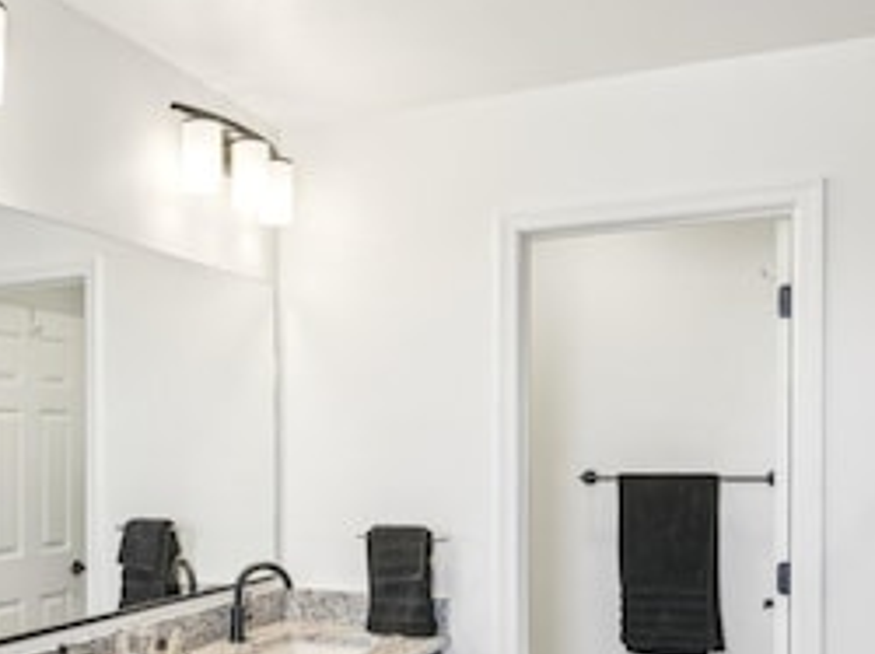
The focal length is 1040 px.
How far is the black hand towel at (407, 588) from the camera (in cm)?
295.1
